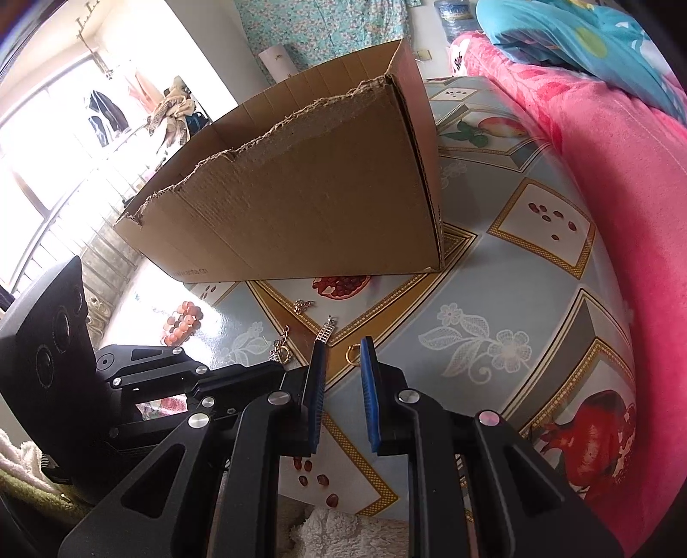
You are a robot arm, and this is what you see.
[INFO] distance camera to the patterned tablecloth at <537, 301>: 0.108 m
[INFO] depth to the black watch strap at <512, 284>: not found
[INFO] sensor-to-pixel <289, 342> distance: 0.169 m
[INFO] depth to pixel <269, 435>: 0.063 m
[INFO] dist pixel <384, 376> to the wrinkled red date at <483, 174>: no wrinkled red date visible
